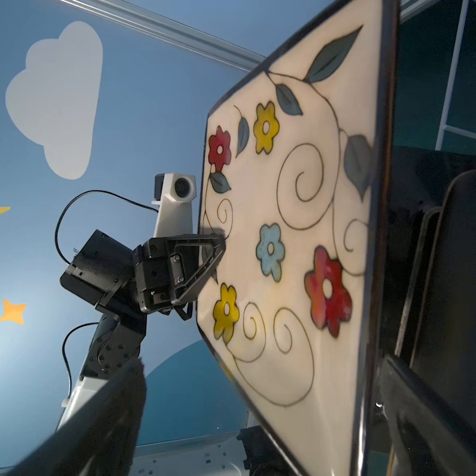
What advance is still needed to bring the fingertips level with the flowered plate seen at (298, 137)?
9.9 cm
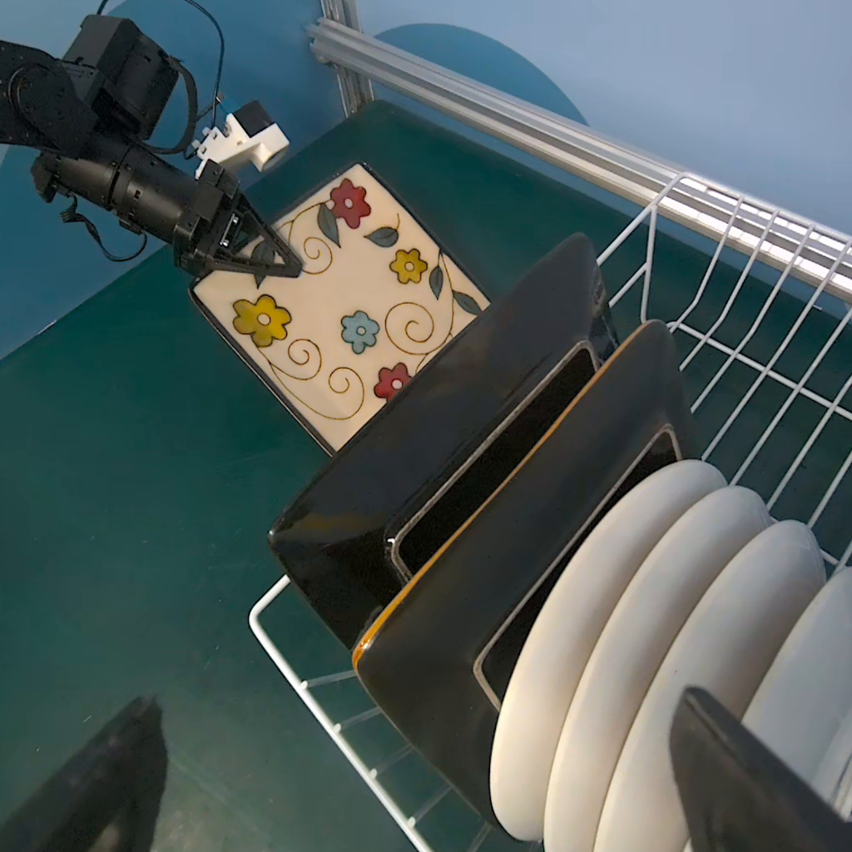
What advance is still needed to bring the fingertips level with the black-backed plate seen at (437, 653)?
8.6 cm
